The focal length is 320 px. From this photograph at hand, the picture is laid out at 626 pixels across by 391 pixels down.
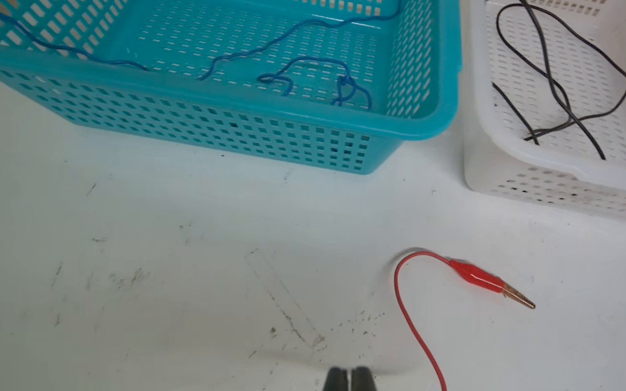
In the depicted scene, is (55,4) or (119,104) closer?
(119,104)

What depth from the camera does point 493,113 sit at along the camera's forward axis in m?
0.186

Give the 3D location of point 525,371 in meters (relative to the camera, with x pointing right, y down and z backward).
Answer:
(0.159, 0.123, -0.214)

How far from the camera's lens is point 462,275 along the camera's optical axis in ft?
0.810

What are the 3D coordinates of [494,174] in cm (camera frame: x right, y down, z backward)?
(14.2, -1.5, -23.2)

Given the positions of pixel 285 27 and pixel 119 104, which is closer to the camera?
pixel 119 104

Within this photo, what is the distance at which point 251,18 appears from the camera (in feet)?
1.242

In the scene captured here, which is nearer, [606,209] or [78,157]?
[606,209]

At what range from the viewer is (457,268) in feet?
0.817

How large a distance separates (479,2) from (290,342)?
27.8 cm

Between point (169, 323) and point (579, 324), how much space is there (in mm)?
317

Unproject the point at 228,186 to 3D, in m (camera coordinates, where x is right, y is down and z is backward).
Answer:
(-0.071, -0.007, -0.287)

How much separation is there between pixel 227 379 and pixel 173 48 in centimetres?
30.3

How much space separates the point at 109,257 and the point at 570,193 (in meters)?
0.357

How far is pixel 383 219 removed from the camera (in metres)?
0.271

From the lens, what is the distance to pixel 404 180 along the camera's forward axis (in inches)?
11.33

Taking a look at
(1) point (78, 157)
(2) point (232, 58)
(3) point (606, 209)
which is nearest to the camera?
(3) point (606, 209)

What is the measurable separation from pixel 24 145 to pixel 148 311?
0.186 meters

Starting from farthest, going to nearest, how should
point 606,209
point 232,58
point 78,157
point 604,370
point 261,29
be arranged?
1. point 261,29
2. point 232,58
3. point 78,157
4. point 606,209
5. point 604,370

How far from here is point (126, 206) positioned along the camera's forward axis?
27.8cm

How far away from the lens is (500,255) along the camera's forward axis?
0.833 feet

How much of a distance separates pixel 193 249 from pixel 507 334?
25.4 centimetres

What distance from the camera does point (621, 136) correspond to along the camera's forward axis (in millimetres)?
305
